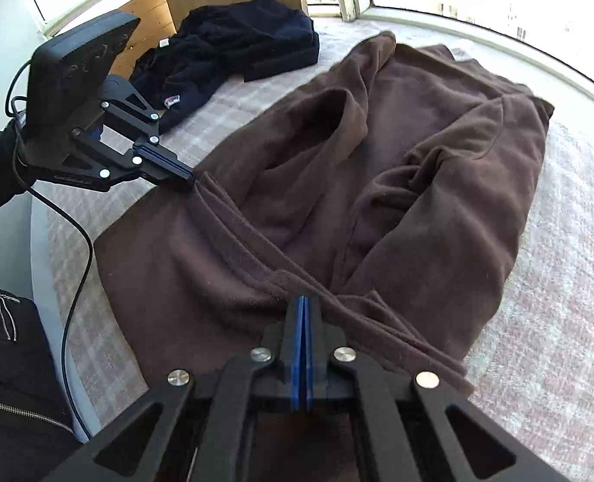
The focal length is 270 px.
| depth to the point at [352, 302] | 12.2 centimeters |
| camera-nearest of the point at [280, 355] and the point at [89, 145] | the point at [280, 355] |
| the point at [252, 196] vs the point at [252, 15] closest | the point at [252, 196] |
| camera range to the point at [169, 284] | 15.5 centimeters |
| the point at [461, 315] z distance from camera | 10.3 centimeters |
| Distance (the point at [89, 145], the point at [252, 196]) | 12.6 centimeters |
